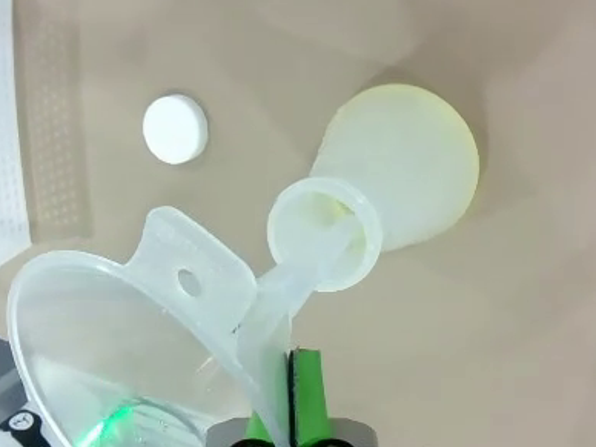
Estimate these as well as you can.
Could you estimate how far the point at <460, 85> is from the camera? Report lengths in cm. 34.1 centimetres or so.
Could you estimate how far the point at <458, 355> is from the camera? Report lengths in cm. 39.4 centimetres or so.
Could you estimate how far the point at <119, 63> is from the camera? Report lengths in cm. 43.1 centimetres or so.
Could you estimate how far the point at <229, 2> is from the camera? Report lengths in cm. 38.1 centimetres or so.
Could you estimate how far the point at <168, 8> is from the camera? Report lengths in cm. 40.0 centimetres or so.
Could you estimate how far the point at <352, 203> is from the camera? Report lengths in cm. 21.4 centimetres or so.
